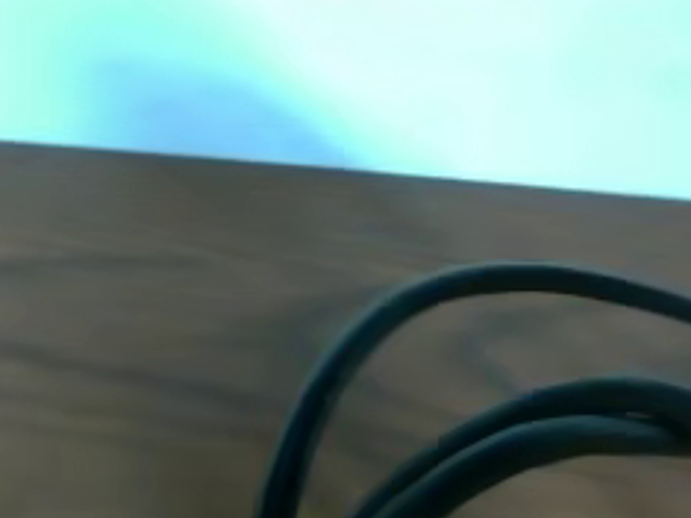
The distance between the lens and pixel (66, 384) is 43.0 cm.
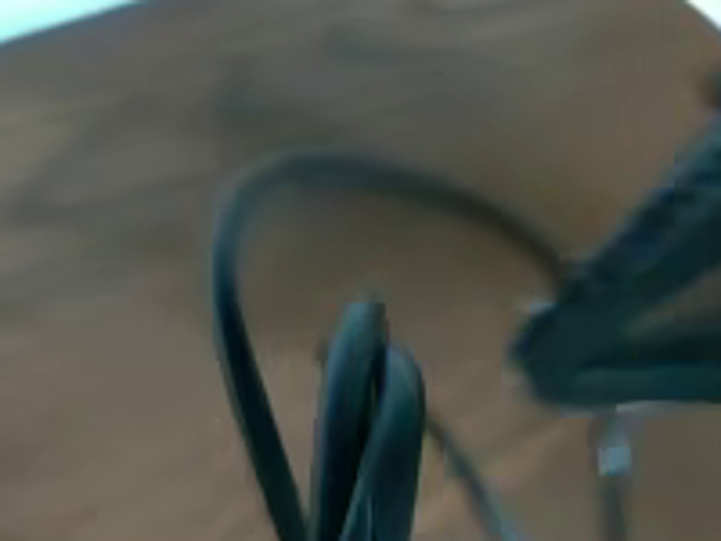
The distance between the lens and pixel (304, 257) is 60.7 cm.
